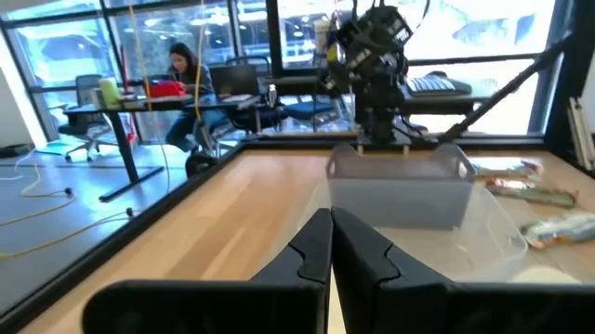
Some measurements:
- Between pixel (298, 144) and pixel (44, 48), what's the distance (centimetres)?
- My estimate is 379 centimeters.
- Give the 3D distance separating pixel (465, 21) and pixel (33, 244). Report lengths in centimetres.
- Approximately 396 centimeters.
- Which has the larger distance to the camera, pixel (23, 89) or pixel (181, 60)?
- Pixel (23, 89) is deeper.
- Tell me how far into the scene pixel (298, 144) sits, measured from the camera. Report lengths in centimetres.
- Somewhere near 82 centimeters.
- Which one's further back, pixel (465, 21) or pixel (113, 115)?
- My answer is pixel (465, 21).
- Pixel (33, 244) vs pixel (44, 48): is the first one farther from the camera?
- nope
